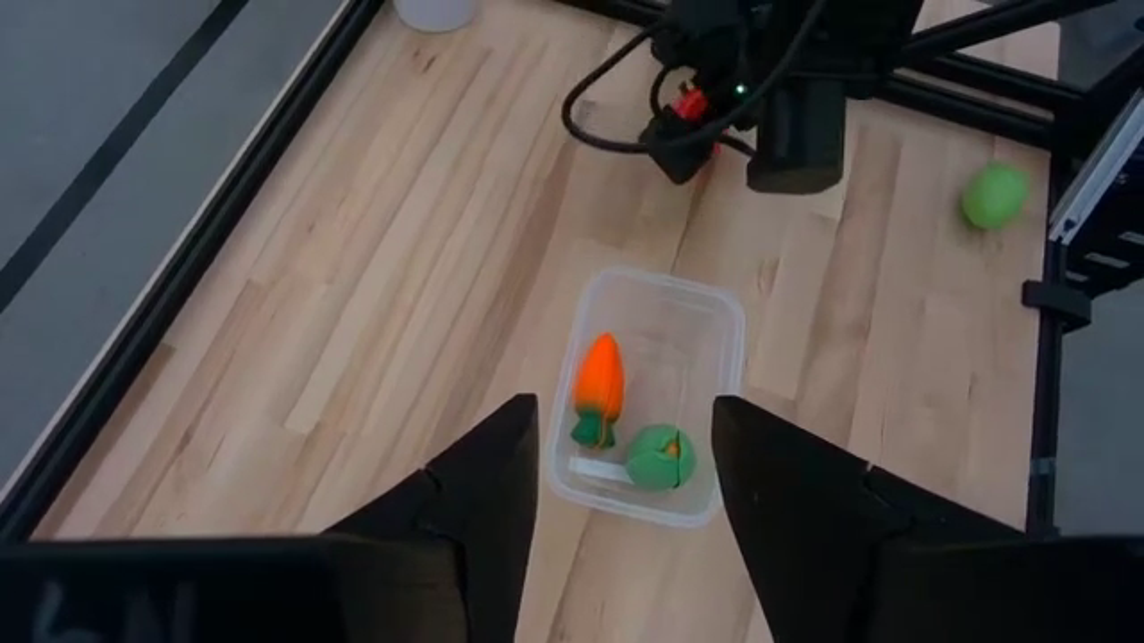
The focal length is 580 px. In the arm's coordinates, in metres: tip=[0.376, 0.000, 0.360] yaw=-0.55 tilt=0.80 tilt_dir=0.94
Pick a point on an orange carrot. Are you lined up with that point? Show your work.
Orange carrot: at (599, 377)
Going straight down, the gripper lands at: (557, 559)
Error right in the picture ≈ 0.028 m
Error up in the picture ≈ 0.128 m
Picture right, in the arm's axes = (cos(yaw), sin(yaw)) = (cos(-0.55), sin(-0.55)) = (0.853, -0.523)
Picture up, in the arm's axes = (-sin(yaw), cos(yaw)) = (0.523, 0.853)
Move = error right × picture right + error up × picture up = 0.028 × (0.853, -0.523) + 0.128 × (0.523, 0.853) = (0.091, 0.095) m
Goal = tip + move = (0.376, 0.000) + (0.091, 0.095) = (0.467, 0.095) m
Distance to move = √(0.091² + 0.095²) = 0.132 m
Lined up (within 0.02 m)? 0.132 ≥ 0.02, so no
